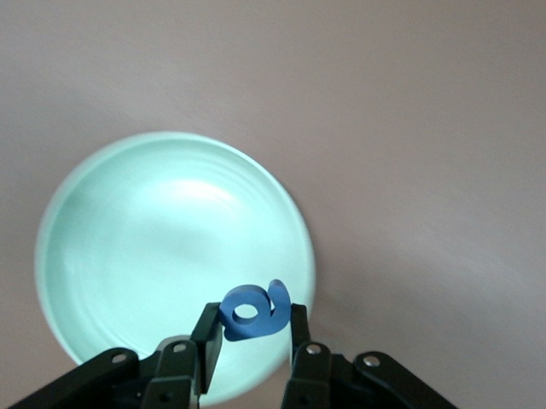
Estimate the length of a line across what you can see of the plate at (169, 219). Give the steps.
Real size ~ 19.4 cm
Opposite edges: (35, 277), (292, 201)
Size in the image = sqrt((292 - 35)**2 + (277 - 201)**2) = 268 px
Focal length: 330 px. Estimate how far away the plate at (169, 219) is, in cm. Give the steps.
Distance = focal length * real size / size in the image = 330 * 19.4 / 268 = 23.9 cm
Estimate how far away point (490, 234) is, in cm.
26.3
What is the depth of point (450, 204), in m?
0.262
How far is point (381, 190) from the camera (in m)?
0.262
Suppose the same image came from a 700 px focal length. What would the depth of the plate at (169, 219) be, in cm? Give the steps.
Distance = focal length * real size / size in the image = 700 * 19.4 / 268 = 50.7 cm
